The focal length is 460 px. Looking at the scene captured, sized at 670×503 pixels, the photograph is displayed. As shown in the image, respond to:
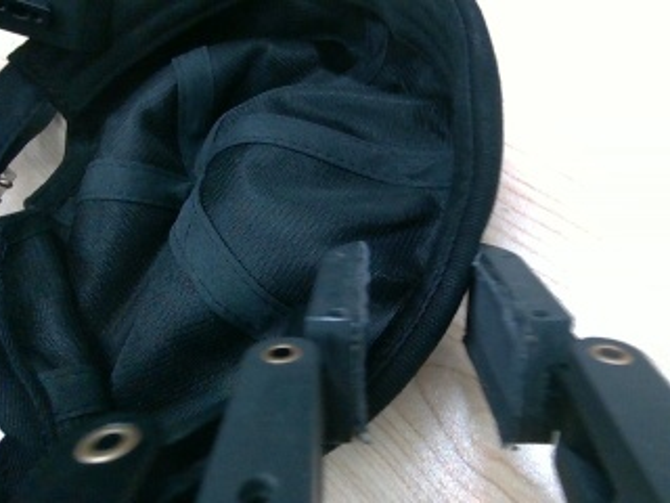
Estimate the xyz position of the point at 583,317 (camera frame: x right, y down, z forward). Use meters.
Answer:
(0.070, 0.019, 0.121)

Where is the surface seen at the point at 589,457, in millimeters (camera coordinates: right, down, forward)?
(34, 28, 58)

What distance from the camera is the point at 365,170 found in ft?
0.412

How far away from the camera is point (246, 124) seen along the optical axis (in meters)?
0.134

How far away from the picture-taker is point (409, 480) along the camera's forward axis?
115mm

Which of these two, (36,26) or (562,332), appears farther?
(36,26)

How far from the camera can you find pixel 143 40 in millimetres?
180

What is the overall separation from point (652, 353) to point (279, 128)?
4.61 inches

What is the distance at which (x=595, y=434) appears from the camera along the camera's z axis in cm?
5.5

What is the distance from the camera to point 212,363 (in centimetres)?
11.5

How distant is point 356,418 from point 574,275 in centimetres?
8.8

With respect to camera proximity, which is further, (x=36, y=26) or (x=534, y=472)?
(x=36, y=26)

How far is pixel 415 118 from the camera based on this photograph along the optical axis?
14.2cm

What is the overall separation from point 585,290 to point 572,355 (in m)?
0.069

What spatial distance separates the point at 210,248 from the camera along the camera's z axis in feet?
0.369

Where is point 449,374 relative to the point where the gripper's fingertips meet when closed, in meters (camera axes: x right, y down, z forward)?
(0.012, 0.028, 0.014)

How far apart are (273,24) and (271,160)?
88 mm

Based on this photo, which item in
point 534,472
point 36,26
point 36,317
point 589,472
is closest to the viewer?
point 589,472

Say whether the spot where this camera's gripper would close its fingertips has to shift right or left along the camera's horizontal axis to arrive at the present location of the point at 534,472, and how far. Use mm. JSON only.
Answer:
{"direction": "right", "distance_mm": 30}

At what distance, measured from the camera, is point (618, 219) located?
13.1 centimetres

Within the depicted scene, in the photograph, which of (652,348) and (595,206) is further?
(595,206)

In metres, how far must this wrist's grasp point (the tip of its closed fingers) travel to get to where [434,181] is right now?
0.030

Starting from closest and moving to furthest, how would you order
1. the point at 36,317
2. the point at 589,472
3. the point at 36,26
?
the point at 589,472
the point at 36,317
the point at 36,26

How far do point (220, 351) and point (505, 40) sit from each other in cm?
16.2

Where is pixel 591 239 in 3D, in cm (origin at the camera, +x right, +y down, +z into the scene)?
(7.8, -0.3, 13.1)

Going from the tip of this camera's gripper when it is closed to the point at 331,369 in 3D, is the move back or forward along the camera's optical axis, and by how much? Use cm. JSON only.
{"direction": "back", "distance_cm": 3.8}

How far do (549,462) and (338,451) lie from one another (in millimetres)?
55
